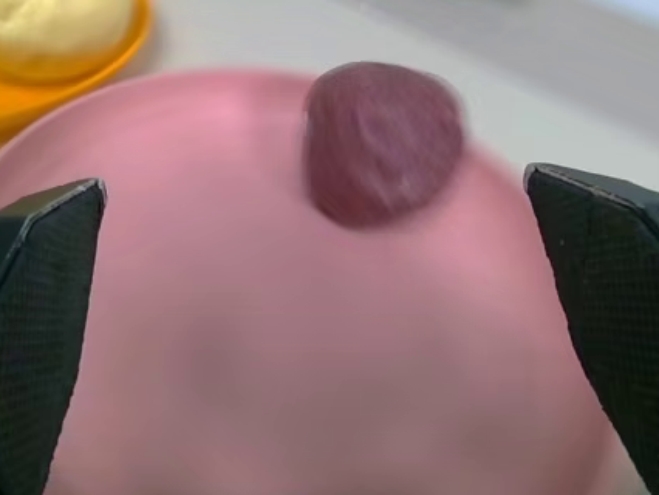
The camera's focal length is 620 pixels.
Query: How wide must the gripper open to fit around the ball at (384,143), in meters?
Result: 0.055 m.
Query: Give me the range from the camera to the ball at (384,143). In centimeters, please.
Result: 19.5 cm.
